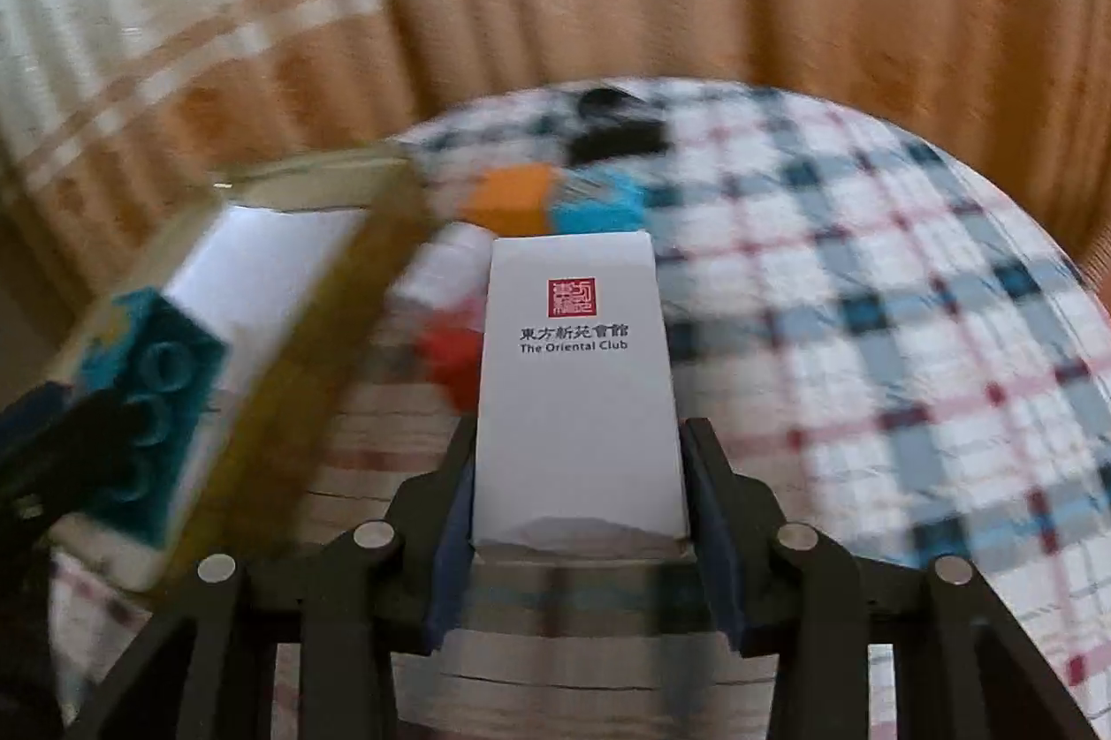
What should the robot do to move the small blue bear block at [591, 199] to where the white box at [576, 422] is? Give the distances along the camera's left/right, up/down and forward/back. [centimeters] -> left by 0.6 centimetres, down by 7.0 centimetres, back by 15.4 centimetres
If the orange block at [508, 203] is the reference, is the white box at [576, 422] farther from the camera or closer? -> closer
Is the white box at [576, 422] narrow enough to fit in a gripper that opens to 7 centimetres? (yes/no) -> yes
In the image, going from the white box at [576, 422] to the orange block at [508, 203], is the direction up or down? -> up
